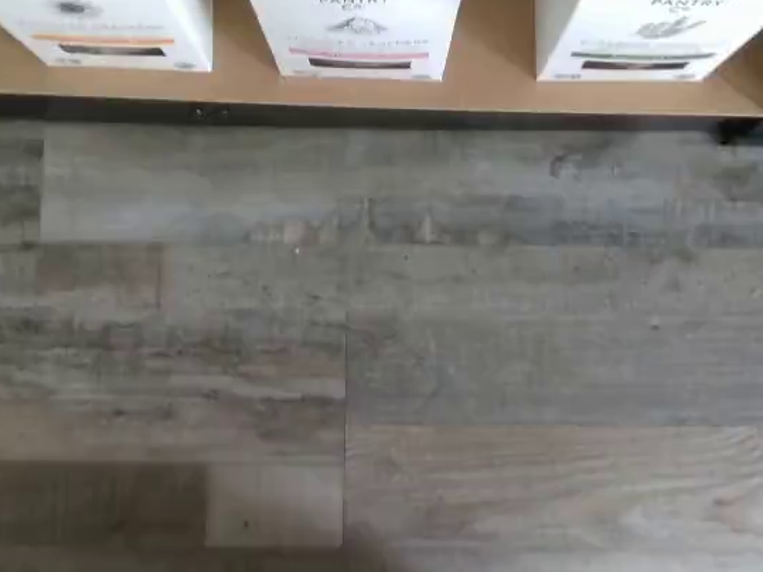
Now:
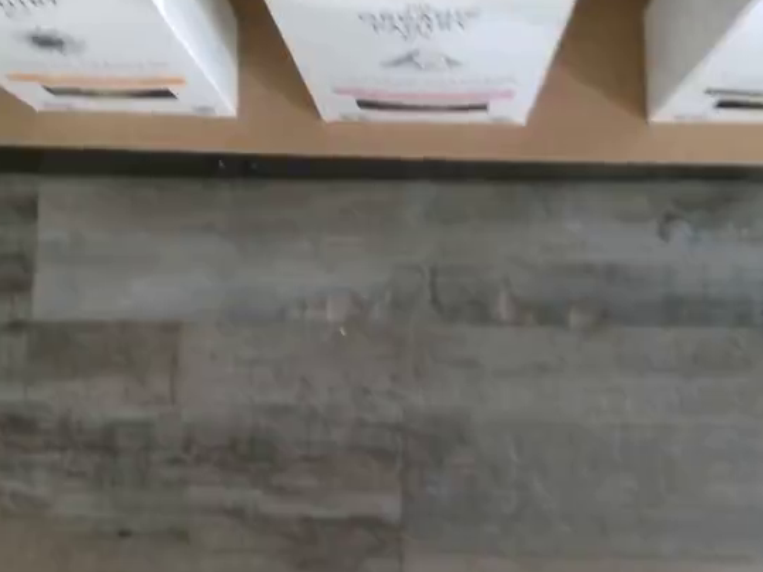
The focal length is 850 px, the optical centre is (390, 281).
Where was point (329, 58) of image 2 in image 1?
[287, 23]
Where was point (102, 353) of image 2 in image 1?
[99, 268]
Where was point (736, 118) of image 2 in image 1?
[601, 77]
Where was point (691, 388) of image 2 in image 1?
[573, 293]
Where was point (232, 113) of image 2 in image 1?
[208, 69]
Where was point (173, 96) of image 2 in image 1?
[162, 54]
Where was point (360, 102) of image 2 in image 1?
[311, 60]
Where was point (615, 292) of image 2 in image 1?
[515, 218]
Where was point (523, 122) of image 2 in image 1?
[439, 79]
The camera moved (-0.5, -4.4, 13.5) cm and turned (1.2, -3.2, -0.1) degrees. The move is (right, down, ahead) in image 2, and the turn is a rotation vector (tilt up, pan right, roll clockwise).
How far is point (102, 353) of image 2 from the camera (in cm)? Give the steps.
In image 1: (99, 268)
Lens distortion: small
Corrected for the turn = (99, 268) rotated by (-1.2, 3.2, 0.1) degrees = (151, 285)
Shift in y = 285 - 353 = -68 px
Pixels from centre = 285 - 281 = 4 px
Depth = (focal length * move down - pixels from centre * move ahead) / shift = (850 * (-4.4) - 4 * 13.5) / (-68) = (-3740 - 54) / (-68) = -3794 / (-68) = 55.8 cm
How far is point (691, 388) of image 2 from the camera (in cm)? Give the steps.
In image 1: (573, 293)
Lens distortion: small
Corrected for the turn = (573, 293) rotated by (-1.2, 3.2, 0.1) degrees = (623, 311)
Shift in y = 311 - 388 = -77 px
Pixels from centre = 311 - 281 = 30 px
Depth = (focal length * move down - pixels from centre * move ahead) / shift = (850 * (-4.4) - 30 * 13.5) / (-77) = (-3740 - 405) / (-77) = -4145 / (-77) = 53.8 cm
